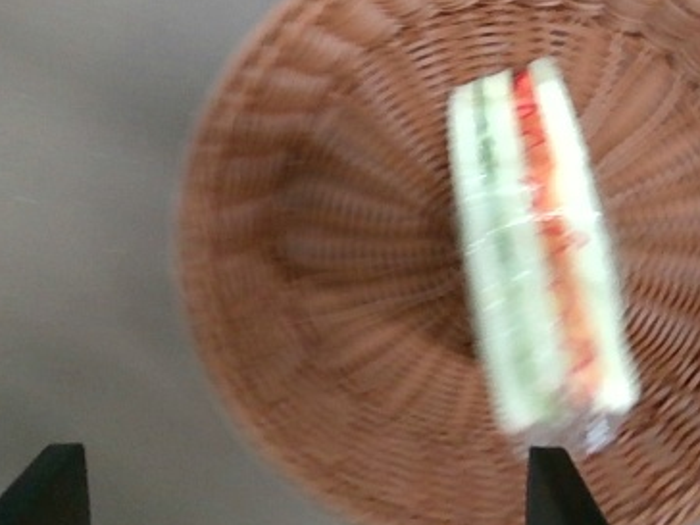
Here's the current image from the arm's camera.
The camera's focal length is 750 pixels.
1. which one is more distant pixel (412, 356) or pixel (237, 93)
Pixel (412, 356).
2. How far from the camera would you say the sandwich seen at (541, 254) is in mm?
266 mm.
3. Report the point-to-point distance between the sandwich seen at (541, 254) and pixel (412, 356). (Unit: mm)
134 mm.
